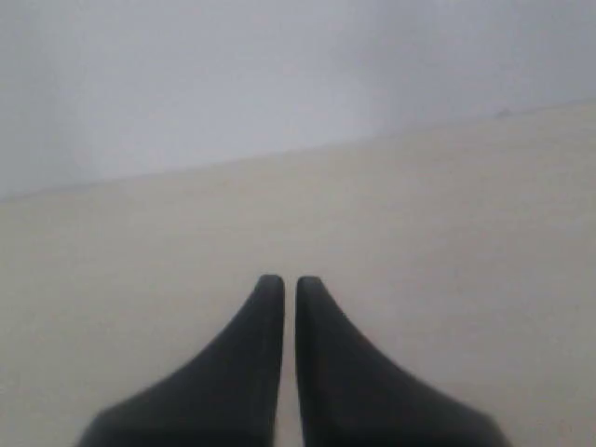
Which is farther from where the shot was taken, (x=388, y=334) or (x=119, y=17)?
(x=119, y=17)

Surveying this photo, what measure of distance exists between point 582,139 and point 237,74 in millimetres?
449

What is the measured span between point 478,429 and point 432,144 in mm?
618

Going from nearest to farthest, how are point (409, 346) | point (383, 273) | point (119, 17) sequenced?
point (409, 346), point (383, 273), point (119, 17)

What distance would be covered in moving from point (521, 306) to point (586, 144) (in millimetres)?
329

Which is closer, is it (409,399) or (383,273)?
(409,399)

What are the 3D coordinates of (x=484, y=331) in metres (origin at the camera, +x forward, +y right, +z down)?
(0.345, 0.141, 0.096)

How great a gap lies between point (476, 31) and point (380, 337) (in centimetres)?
44.1

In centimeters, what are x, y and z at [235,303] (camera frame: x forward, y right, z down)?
(40.5, -5.4, 8.9)

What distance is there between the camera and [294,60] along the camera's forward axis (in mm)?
577

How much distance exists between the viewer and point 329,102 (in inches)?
24.19

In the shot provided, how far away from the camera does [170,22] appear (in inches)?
20.91

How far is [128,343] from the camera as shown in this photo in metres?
0.379

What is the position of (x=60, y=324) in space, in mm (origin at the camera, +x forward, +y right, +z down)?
(408, -208, 107)

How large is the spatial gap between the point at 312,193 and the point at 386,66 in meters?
0.197

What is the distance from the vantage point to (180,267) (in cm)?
46.0

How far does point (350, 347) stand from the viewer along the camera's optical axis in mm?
81

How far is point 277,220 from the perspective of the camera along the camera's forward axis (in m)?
0.517

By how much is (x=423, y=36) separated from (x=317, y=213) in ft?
0.895

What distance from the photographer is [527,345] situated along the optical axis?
1.080ft

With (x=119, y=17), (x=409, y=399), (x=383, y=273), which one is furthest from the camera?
(x=119, y=17)

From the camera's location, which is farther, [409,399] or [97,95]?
[97,95]

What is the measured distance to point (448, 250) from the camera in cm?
43.3
